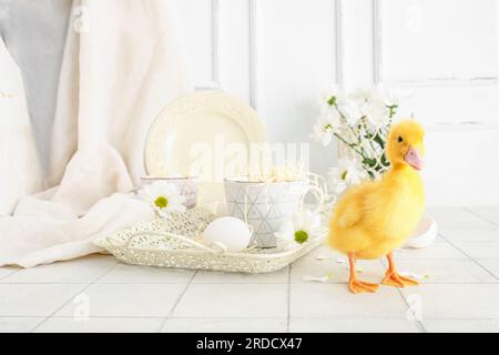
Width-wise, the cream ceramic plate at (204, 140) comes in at 19.1cm.
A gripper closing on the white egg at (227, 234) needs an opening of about 3.8cm.
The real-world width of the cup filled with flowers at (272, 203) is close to 11.6cm.
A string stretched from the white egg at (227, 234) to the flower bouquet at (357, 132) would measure 26.1cm.
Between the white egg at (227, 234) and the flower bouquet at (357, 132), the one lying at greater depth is the flower bouquet.
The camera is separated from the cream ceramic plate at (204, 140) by 131.6cm.
